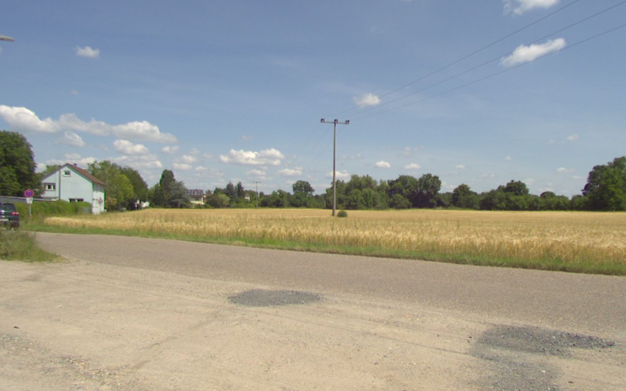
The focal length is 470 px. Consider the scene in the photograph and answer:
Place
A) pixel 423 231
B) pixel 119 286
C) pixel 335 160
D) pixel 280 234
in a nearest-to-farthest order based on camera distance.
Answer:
pixel 119 286, pixel 423 231, pixel 280 234, pixel 335 160

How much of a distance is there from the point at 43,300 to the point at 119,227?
18617mm

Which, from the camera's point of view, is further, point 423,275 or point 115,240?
point 115,240

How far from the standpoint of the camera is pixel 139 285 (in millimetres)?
8916

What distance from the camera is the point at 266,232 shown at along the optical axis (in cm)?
1761

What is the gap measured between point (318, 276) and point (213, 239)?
10.9 m

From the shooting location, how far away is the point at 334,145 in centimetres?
6176

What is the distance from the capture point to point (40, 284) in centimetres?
901

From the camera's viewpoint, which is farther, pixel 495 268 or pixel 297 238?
pixel 297 238

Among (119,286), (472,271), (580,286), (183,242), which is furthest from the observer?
(183,242)

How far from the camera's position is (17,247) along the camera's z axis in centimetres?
1293

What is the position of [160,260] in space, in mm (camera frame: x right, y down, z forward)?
(-3768, 1581, 11964)

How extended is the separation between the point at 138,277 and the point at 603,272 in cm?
930

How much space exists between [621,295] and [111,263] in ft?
35.5

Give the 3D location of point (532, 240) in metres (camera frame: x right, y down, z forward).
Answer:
(5.60, 1.10, 11.71)

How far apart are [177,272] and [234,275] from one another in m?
1.36

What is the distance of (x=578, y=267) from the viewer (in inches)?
369

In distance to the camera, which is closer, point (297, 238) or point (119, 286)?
point (119, 286)

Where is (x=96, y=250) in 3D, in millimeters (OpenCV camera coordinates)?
(-6536, 1602, 14745)

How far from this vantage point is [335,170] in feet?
202

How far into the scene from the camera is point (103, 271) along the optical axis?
10.6 m

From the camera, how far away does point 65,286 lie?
887 cm

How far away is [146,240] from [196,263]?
7.79 meters
